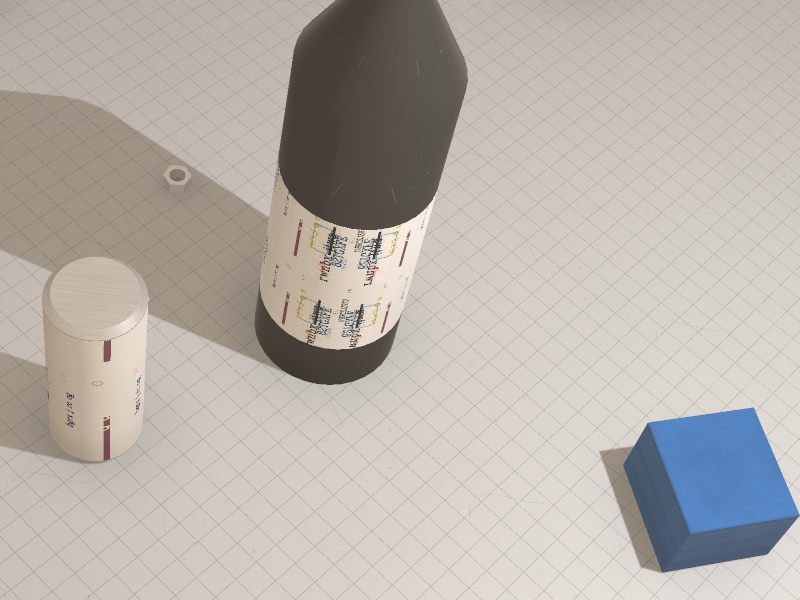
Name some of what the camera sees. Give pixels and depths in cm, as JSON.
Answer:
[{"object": "box", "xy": [709, 489], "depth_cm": 84.6}]

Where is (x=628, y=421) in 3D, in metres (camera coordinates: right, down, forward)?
(0.142, 0.075, 0.928)

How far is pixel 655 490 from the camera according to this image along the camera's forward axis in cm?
86.7

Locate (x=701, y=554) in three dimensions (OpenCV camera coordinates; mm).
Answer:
(174, 146, 861)

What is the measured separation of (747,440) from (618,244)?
191 millimetres

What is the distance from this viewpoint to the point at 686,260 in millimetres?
1010

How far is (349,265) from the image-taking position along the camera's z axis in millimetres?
808

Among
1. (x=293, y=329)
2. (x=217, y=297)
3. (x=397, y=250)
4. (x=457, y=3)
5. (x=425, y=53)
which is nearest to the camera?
(x=425, y=53)

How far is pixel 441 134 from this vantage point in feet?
2.436

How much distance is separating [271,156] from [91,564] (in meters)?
0.315

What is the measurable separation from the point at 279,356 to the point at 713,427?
0.853ft

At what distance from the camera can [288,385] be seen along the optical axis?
0.903 m

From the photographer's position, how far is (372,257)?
804mm

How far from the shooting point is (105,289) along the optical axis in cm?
76.0

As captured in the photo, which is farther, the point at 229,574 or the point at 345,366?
the point at 345,366

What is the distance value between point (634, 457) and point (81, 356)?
0.335 meters

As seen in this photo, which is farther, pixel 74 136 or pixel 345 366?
pixel 74 136

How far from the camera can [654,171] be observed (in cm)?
105.2
